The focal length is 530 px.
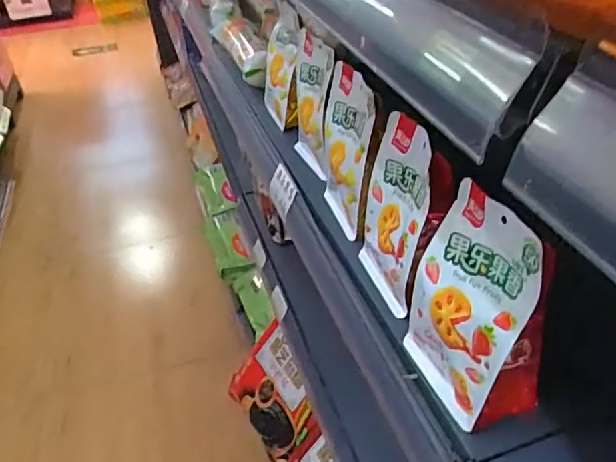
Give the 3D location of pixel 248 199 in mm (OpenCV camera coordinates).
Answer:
(-146, -79, 1315)

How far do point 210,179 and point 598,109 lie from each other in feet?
6.084

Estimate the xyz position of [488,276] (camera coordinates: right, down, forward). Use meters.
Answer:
(0.119, 0.030, 0.346)

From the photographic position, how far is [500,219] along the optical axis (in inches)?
13.34

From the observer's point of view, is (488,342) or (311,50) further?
(311,50)

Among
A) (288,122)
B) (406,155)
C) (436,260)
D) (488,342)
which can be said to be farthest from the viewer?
(288,122)

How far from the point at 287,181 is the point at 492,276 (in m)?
0.351

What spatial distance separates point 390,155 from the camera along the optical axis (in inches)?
17.89

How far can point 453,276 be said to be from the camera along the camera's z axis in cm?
37.3

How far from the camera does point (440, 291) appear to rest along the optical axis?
38.0 cm

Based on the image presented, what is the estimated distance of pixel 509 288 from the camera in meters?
0.328

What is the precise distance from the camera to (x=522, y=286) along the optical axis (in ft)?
1.052

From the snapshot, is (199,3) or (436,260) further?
(199,3)

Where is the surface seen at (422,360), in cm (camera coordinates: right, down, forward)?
(9.2, 10.3, 42.0)

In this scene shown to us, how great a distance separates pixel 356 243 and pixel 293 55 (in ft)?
1.021

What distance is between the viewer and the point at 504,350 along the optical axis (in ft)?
1.098

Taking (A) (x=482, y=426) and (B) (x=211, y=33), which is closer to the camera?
(A) (x=482, y=426)

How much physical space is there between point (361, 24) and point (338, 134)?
0.147 meters

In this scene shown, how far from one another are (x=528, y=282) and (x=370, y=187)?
199 millimetres

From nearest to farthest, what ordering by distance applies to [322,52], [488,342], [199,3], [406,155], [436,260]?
1. [488,342]
2. [436,260]
3. [406,155]
4. [322,52]
5. [199,3]

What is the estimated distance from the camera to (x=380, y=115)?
466 mm

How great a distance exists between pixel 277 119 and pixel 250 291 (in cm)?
78.2

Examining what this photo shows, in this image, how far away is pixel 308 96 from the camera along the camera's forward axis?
2.049ft
